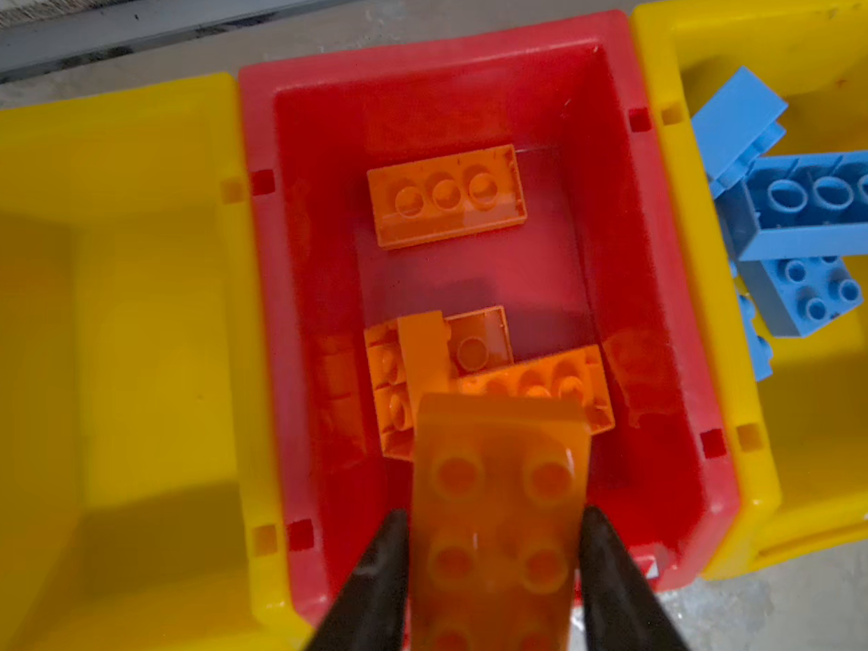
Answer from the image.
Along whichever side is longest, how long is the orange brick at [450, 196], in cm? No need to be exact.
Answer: 6
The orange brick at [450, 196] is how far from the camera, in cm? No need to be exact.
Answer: 20
